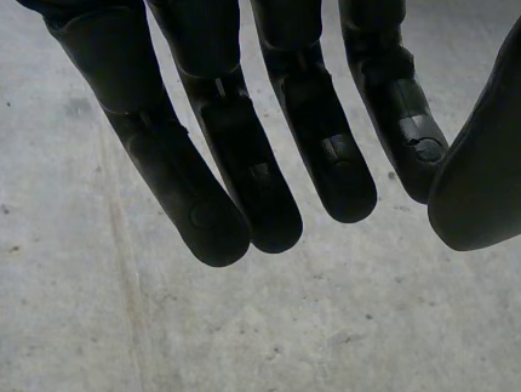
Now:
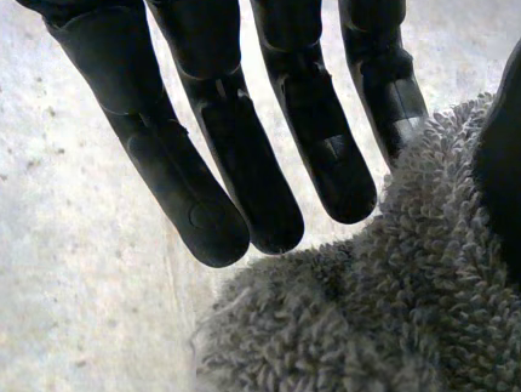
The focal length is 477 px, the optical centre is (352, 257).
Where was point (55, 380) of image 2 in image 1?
out of view
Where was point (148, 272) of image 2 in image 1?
[112, 367]
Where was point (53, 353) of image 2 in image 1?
out of view
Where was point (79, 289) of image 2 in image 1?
out of view
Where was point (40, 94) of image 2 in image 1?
out of view
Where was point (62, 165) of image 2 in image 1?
[15, 264]
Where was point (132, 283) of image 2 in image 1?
[95, 381]
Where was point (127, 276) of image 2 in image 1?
[89, 373]
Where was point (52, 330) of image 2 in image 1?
out of view
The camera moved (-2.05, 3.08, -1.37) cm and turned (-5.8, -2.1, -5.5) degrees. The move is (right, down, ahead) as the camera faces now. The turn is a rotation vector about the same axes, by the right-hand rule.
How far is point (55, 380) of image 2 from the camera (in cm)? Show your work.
In image 1: out of view, so can't triangulate
Estimated depth ≈ 57.9 cm
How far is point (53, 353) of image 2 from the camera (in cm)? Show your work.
In image 1: out of view, so can't triangulate
Estimated depth ≈ 58.7 cm
